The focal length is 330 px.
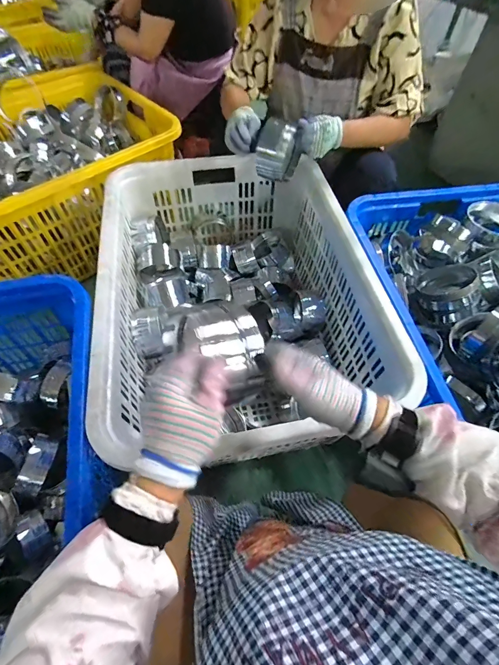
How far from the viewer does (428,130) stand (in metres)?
1.772

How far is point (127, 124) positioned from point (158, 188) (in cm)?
47.0

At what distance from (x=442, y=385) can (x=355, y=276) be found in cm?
30.1

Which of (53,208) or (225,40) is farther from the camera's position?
(225,40)

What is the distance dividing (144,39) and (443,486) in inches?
60.92

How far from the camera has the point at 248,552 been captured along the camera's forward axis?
0.394 m

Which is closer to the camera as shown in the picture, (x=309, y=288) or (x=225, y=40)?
(x=309, y=288)

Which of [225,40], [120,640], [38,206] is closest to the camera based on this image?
[120,640]

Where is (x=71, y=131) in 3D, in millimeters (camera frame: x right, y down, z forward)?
(-623, -704, 1159)

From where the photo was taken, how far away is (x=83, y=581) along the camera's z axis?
0.259 metres

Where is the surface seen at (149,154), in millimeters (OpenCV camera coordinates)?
(-309, -553, 1028)

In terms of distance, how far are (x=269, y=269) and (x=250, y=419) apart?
1.584 ft

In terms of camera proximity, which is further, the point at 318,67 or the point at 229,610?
the point at 318,67

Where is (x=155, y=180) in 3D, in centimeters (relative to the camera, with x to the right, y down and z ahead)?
(-27.0, -43.7, 95.4)

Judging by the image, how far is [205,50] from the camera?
3.928 ft

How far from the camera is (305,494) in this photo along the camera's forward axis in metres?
0.639

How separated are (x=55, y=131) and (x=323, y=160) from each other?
0.872 metres

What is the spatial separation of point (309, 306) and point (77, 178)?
2.511 ft

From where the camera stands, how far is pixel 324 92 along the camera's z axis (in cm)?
88.8

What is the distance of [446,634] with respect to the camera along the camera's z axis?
19.7 cm

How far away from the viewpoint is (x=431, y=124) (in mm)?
1715

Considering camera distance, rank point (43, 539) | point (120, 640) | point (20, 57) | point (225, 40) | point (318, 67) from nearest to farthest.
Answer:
1. point (120, 640)
2. point (43, 539)
3. point (318, 67)
4. point (225, 40)
5. point (20, 57)

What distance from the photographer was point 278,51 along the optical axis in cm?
87.3
